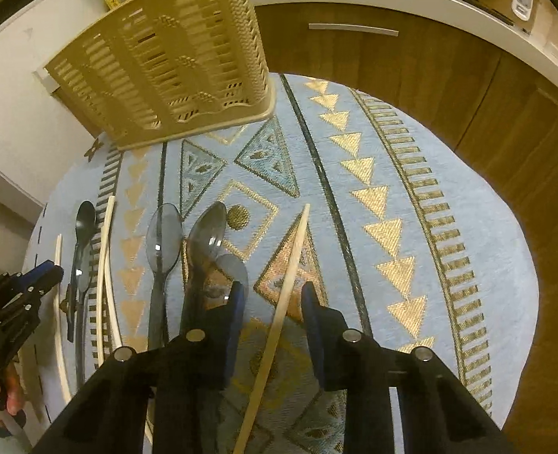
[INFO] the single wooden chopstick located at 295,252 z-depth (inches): 6.1
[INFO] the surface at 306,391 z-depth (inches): 4.8
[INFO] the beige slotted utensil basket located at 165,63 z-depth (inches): 5.4
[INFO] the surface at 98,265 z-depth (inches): 6.7
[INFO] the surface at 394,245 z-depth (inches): 5.8
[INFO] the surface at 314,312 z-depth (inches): 3.7
